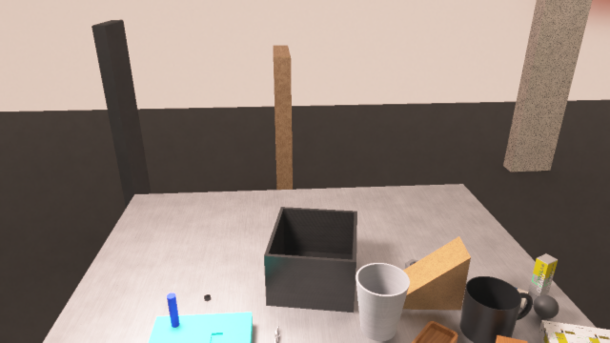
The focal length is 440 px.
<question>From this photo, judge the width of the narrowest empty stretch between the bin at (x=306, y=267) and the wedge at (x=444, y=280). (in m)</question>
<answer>around 0.049 meters</answer>
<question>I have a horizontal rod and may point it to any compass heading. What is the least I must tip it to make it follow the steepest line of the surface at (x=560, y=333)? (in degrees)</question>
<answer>around 0 deg</answer>
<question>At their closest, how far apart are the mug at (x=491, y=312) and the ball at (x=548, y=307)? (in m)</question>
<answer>around 0.031 meters</answer>
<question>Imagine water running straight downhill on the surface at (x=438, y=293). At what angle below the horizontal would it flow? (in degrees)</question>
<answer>around 90 deg</answer>
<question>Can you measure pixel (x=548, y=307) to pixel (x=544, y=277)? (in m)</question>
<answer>around 0.072 meters</answer>
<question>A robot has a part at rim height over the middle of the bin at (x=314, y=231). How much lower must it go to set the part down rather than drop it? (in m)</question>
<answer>around 0.109 meters</answer>
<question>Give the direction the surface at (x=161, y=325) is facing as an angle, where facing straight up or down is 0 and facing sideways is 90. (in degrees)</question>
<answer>around 0 deg</answer>
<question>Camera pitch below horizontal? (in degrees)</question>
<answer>around 24 deg</answer>
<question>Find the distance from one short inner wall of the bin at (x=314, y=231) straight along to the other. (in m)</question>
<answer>around 0.176 meters</answer>
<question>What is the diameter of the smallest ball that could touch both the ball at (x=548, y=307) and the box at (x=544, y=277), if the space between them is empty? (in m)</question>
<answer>around 0.032 meters</answer>
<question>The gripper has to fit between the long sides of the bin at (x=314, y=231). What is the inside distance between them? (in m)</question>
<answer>around 0.156 meters</answer>
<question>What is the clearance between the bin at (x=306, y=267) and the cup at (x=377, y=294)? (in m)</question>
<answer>around 0.012 meters</answer>
